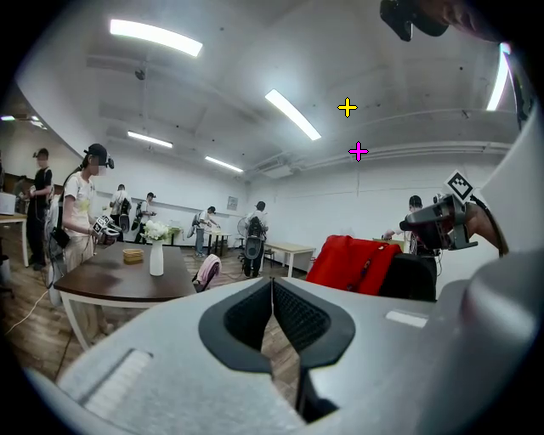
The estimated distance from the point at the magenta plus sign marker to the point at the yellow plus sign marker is 1.02 m.
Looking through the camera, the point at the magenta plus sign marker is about 2.22 m away.
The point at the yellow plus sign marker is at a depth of 2.01 m.
